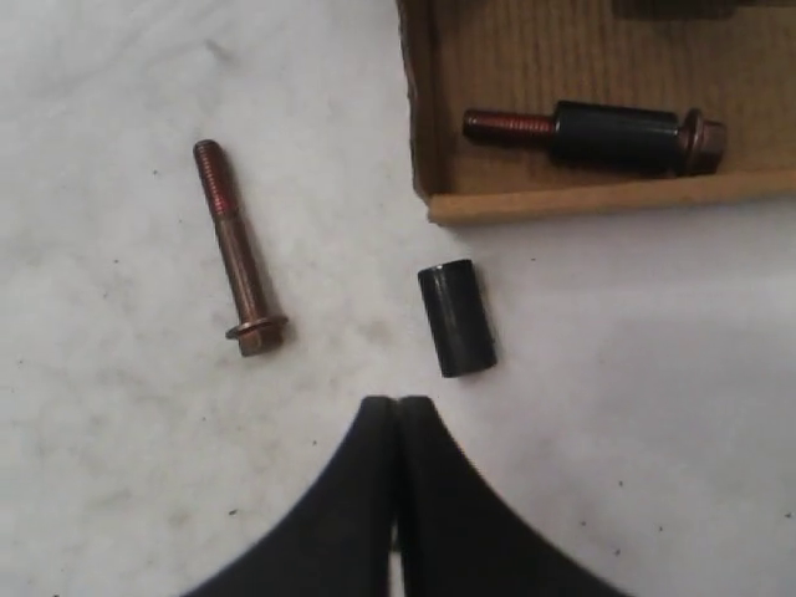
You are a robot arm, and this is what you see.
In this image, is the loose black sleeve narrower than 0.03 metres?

yes

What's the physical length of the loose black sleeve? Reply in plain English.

Somewhere around 0.034 metres.

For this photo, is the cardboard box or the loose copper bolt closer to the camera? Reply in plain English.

The cardboard box is the nearer one.

